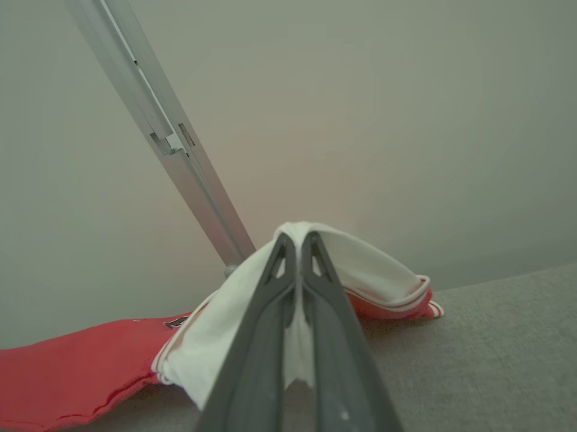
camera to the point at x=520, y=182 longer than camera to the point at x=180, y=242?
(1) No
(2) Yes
1
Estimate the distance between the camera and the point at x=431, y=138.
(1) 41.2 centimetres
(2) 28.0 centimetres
1
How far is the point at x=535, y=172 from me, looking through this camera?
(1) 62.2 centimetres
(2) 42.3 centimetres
2
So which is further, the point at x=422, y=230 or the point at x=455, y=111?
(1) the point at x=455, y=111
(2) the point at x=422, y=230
2
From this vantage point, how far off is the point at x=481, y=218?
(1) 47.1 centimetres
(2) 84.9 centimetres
1
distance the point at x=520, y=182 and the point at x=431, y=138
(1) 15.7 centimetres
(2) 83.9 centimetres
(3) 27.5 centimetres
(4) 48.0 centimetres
1
